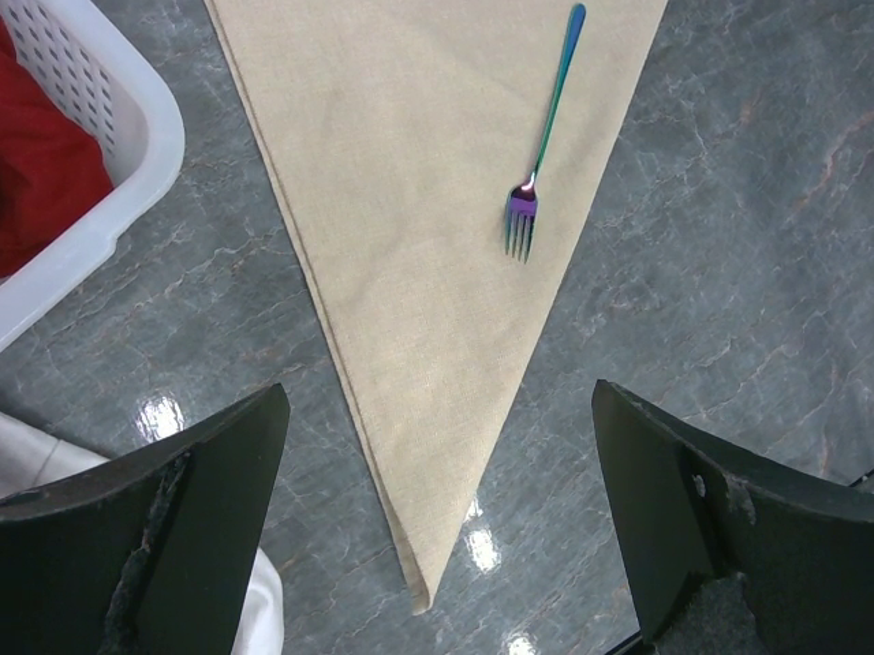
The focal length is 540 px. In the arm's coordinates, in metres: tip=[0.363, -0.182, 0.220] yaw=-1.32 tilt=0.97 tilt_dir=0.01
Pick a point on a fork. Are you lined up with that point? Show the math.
Fork: at (520, 212)
Spot straight below the gripper: (337, 375)
Offset right in the picture ≈ 0.130 m
Offset up in the picture ≈ 0.115 m
Picture right, in the arm's axes = (cos(yaw), sin(yaw)) = (cos(-1.32), sin(-1.32)) = (0.248, -0.969)
Picture up, in the arm's axes = (-sin(yaw), cos(yaw)) = (0.969, 0.248)
Move = offset right × picture right + offset up × picture up = 0.130 × (0.248, -0.969) + 0.115 × (0.969, 0.248) = (0.144, -0.097) m
Target = tip + move = (0.363, -0.182) + (0.144, -0.097) = (0.507, -0.279) m
Length of the move = √(0.144² + (-0.097)²) = 0.174 m
Lined up (within 0.02 m)? 0.174 ≥ 0.02, so no
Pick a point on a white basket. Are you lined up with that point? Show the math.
White basket: at (99, 81)
Spot straight below the gripper: (337, 375)
Offset right in the picture ≈ -0.115 m
Offset up in the picture ≈ 0.132 m
Picture right, in the arm's axes = (cos(yaw), sin(yaw)) = (cos(-1.32), sin(-1.32)) = (0.248, -0.969)
Picture up, in the arm's axes = (-sin(yaw), cos(yaw)) = (0.969, 0.248)
Move = offset right × picture right + offset up × picture up = -0.115 × (0.248, -0.969) + 0.132 × (0.969, 0.248) = (0.099, 0.144) m
Target = tip + move = (0.363, -0.182) + (0.099, 0.144) = (0.462, -0.038) m
Length of the move = √(0.099² + 0.144²) = 0.175 m
Lined up (within 0.02 m)? 0.175 ≥ 0.02, so no
